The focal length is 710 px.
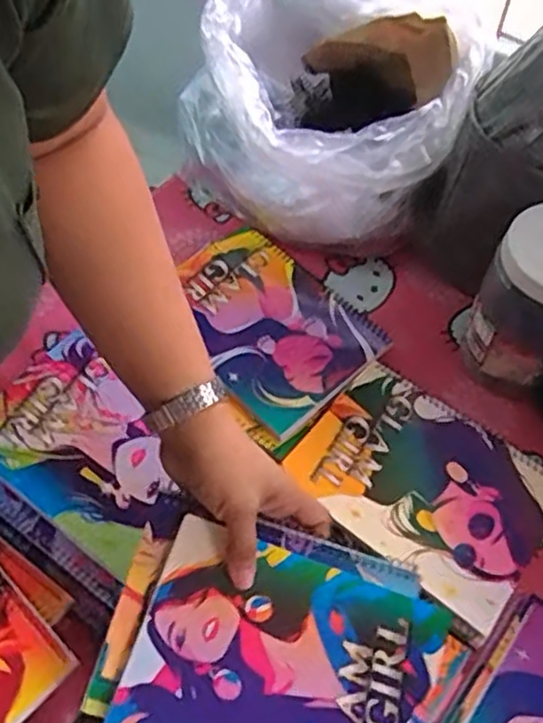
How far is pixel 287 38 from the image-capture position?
0.760 meters

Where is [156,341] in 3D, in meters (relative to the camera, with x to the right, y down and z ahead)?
(-0.075, -0.013, 0.466)

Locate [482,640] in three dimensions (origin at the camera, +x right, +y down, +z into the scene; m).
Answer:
(0.154, 0.204, 0.513)

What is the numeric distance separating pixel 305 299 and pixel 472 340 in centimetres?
16.7

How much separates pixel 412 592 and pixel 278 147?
0.383m

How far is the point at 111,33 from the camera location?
0.367 meters

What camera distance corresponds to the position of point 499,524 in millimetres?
555

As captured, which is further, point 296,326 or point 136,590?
point 296,326

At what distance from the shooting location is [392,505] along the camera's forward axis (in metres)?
0.560

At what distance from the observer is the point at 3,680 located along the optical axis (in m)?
0.490

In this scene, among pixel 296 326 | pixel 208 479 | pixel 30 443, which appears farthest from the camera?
pixel 296 326

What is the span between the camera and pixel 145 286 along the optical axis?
465 millimetres

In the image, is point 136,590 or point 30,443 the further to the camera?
point 30,443

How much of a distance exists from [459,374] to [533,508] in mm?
146

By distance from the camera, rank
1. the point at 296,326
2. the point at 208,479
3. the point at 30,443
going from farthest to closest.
the point at 296,326, the point at 30,443, the point at 208,479

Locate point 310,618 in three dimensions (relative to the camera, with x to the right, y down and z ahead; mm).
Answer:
(27, 177, 484)

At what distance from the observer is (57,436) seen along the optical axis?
0.584m

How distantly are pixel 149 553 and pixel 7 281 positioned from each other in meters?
0.237

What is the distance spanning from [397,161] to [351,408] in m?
0.214

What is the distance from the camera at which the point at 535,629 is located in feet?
1.723

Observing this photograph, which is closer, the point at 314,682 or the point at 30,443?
the point at 314,682

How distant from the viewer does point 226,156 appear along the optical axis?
0.685m

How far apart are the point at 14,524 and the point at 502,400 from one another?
430 mm
